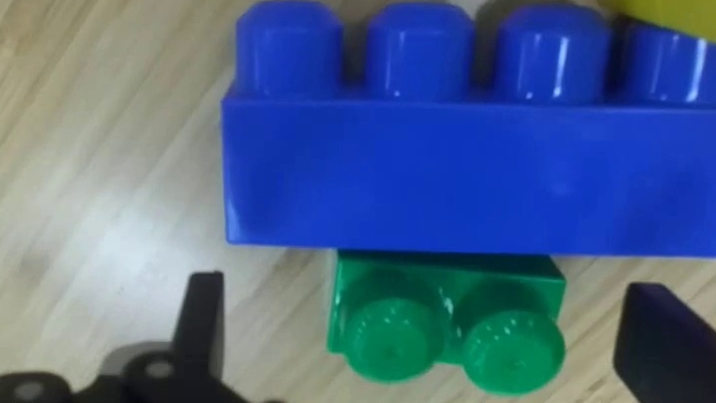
From the lens, pixel (x=445, y=299) is about 20 cm away.
In camera coordinates, the blue brick seen at (x=494, y=177) has a depth of 17 cm.
From the lens, pixel (x=23, y=176) is about 20 cm away.
The distance between the lens and the green LEGO block seen at (x=449, y=321) is 20 cm.
The estimated depth of pixel (x=475, y=265) from the camera is 20 cm.
The range from the camera to pixel (x=477, y=106) is 17 cm.
Measured from the camera, pixel (x=18, y=0) is 18 cm away.
By my estimate, pixel (x=365, y=327) is 18 cm from the camera.
